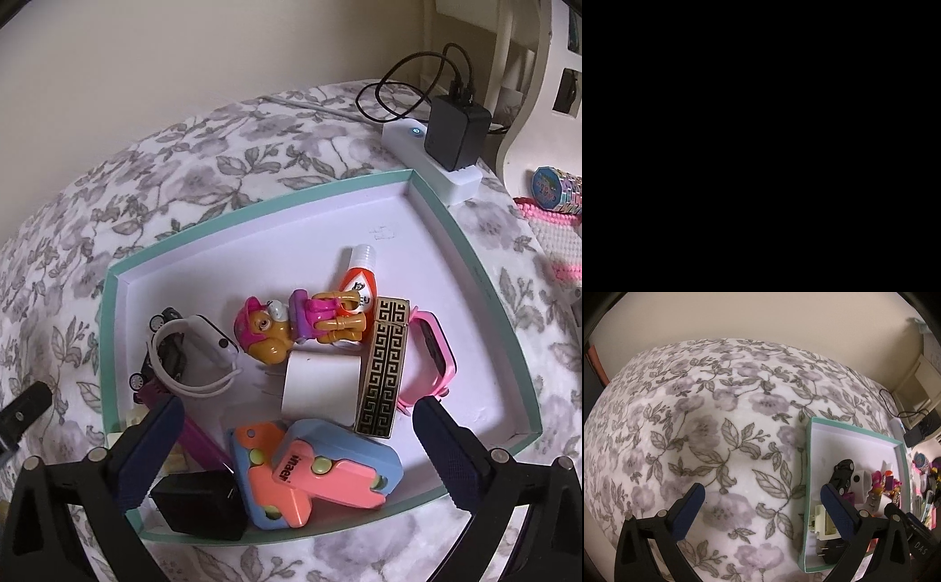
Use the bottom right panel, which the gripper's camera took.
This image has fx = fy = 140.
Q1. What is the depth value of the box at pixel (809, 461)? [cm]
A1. 18.3 centimetres

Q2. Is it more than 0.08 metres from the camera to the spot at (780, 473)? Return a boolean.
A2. True

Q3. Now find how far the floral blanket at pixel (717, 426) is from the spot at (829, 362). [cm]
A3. 40.0 centimetres

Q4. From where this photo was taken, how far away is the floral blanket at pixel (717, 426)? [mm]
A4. 221 millimetres

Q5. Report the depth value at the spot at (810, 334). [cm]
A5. 32.6 centimetres

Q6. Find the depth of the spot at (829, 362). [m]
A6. 0.352 metres

